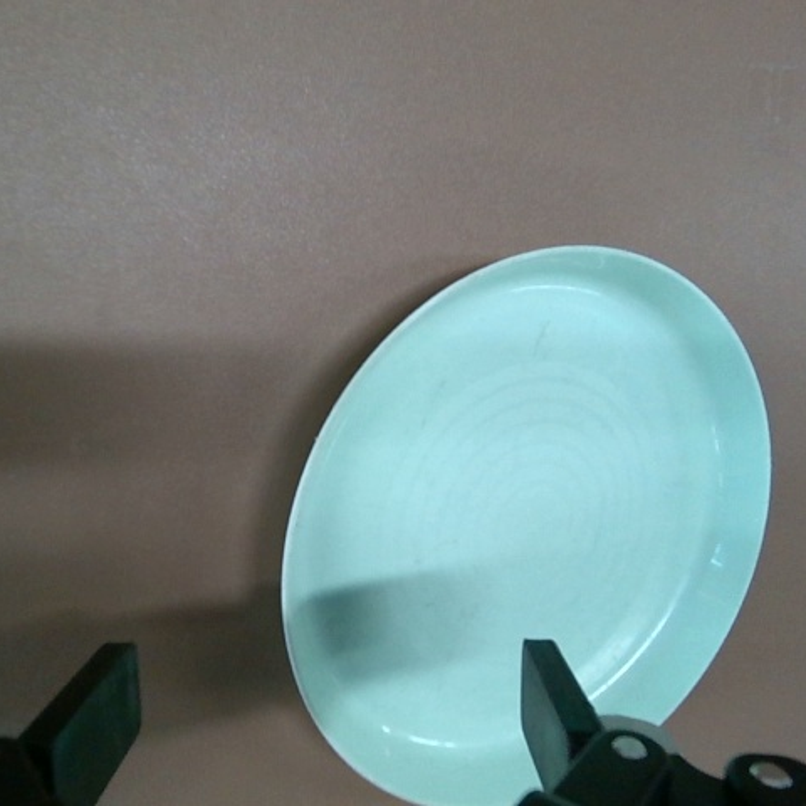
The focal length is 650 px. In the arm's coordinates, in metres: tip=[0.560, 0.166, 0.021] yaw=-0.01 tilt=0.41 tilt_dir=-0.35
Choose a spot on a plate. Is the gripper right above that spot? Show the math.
Plate: at (539, 465)
Where the gripper would land: (307, 618)
Gap right in the image ≈ 0.084 m
Gap up in the image ≈ 0.031 m
Image right, in the arm's axes = (cos(yaw), sin(yaw)) = (cos(-0.01), sin(-0.01)) = (1.000, -0.010)
Image up, in the arm's axes = (-sin(yaw), cos(yaw)) = (0.010, 1.000)
Move = gap right * image right + gap up * image up = 0.084 * (1.000, -0.010) + 0.031 * (0.010, 1.000) = (0.084, 0.030) m
Goal = tip + move = (0.560, 0.166) + (0.084, 0.030) = (0.644, 0.196) m
Length of the move = sqrt(0.084^2 + 0.030^2) = 0.089 m
Lined up (within 0.02 m)? 0.089 >= 0.02, so no
